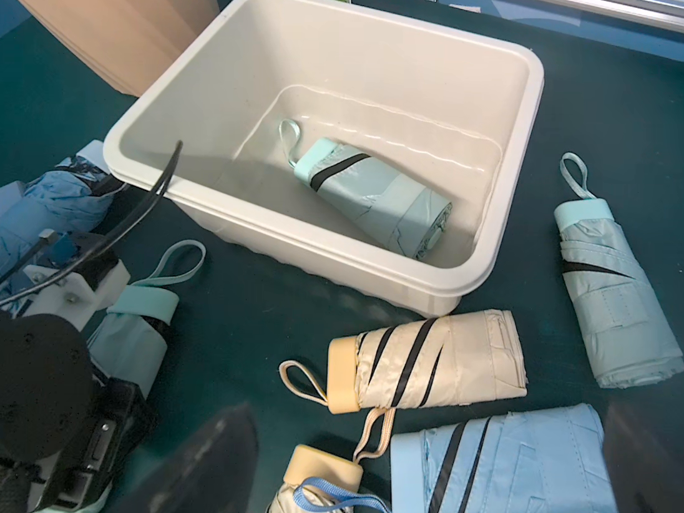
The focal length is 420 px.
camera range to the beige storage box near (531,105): 12 inches
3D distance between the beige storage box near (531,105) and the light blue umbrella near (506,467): 10 inches
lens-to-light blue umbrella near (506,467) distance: 12 inches
